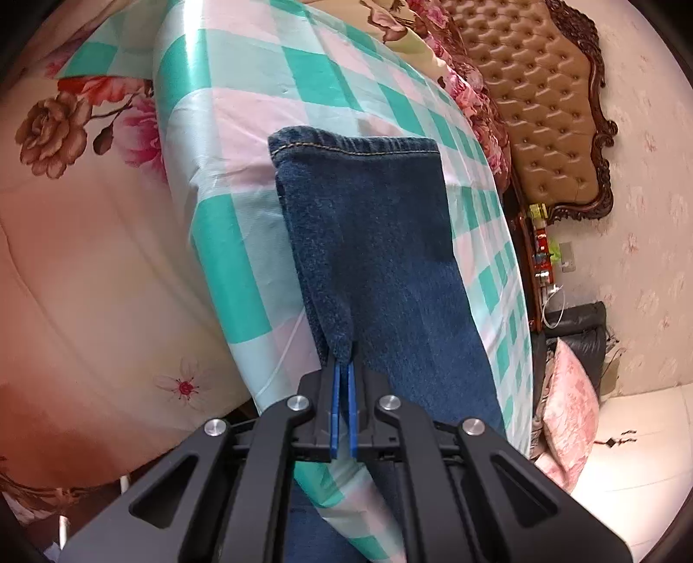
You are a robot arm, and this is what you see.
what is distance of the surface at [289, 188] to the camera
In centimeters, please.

11.0 cm.

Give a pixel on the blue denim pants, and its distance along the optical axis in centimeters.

[380, 243], 15.3 cm

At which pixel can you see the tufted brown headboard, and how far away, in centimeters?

[541, 108], 87.1 cm

